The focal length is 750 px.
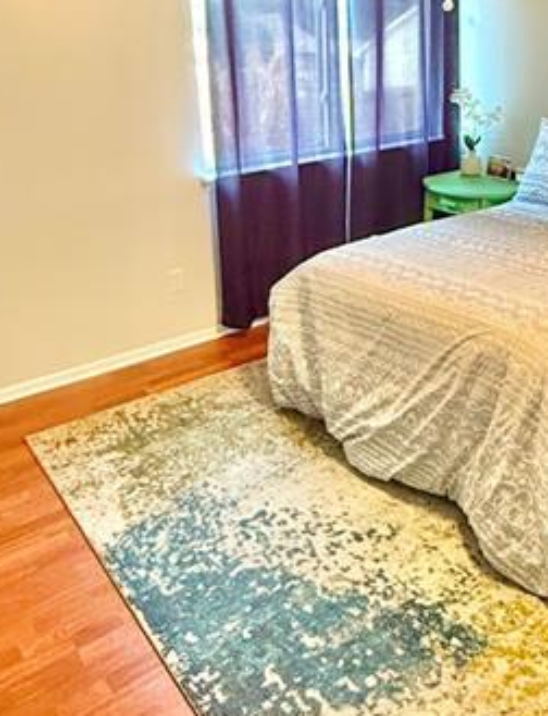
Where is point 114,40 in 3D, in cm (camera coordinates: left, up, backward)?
(67, 137, -330)

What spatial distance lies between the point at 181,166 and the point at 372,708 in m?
2.61

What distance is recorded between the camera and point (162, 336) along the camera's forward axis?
3.82 meters

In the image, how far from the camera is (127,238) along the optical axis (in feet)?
11.8

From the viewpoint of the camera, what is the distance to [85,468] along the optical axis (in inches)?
113

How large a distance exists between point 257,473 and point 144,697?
37.7 inches

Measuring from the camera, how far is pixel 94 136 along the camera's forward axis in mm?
3371

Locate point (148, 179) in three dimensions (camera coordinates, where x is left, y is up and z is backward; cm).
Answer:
(57, 83, -356)

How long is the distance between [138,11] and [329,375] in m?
1.84

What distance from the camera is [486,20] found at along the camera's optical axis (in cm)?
412

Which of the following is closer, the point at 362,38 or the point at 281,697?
the point at 281,697

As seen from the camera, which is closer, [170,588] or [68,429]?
[170,588]

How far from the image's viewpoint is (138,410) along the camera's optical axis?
324cm

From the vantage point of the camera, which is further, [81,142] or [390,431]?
[81,142]

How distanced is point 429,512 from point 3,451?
1.67 m

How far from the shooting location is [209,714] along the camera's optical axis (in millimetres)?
1848

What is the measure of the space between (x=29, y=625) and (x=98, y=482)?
673mm

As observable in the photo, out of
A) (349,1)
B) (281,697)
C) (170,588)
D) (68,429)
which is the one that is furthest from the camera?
(349,1)

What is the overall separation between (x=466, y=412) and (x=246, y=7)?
7.45 feet

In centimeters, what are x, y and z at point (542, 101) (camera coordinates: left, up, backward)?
(-146, 139, -393)

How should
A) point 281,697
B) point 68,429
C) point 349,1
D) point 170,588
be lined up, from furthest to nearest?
point 349,1, point 68,429, point 170,588, point 281,697

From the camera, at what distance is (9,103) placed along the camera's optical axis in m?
3.14

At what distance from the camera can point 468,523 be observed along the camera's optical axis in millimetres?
2352
